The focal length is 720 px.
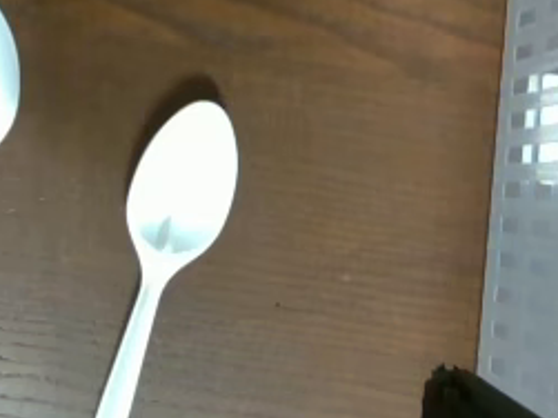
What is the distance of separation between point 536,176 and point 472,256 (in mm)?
47

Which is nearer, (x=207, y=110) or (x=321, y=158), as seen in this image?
(x=207, y=110)

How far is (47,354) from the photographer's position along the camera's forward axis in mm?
263

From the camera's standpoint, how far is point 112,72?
0.875 ft

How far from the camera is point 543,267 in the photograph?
0.273 m

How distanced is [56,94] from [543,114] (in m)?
0.181

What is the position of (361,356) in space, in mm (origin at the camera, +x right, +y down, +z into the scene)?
(31, 58, 299)

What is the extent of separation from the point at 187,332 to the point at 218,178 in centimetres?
6.0

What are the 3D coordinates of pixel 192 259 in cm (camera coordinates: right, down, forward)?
(-3.3, 1.8, 27.0)

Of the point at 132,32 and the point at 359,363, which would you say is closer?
the point at 132,32

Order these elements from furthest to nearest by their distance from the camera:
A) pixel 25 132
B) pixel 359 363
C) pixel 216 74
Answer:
pixel 359 363
pixel 216 74
pixel 25 132

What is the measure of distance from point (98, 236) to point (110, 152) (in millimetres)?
32

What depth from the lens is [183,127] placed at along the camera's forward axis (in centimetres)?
26.3

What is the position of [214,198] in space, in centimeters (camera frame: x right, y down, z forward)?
(-2.5, -0.4, 27.0)

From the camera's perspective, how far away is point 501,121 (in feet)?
1.022

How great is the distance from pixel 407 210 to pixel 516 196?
40 mm

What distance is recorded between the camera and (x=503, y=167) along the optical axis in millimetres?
307

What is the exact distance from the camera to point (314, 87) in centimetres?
29.0

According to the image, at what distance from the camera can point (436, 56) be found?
0.305 m

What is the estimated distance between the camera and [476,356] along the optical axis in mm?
314

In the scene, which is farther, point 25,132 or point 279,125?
point 279,125

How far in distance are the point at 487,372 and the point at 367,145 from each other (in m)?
0.101

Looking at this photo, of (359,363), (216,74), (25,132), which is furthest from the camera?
(359,363)
